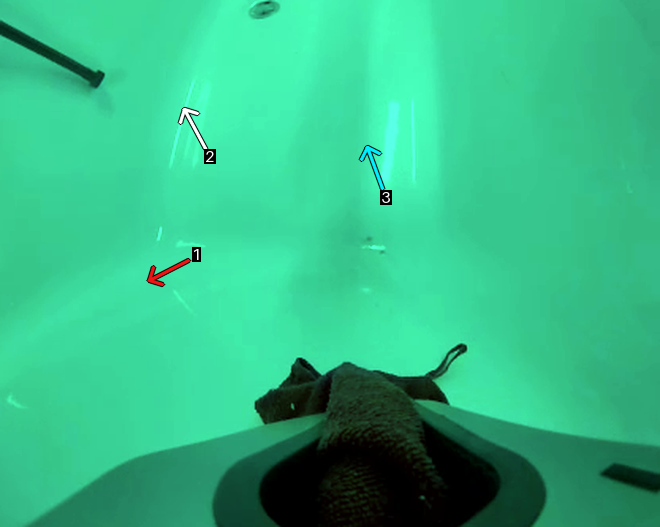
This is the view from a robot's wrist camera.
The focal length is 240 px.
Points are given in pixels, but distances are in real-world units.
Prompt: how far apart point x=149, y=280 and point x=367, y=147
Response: 32.5 cm

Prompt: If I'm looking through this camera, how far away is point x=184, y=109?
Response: 33.5 cm

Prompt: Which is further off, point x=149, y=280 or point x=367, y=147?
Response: point x=367, y=147

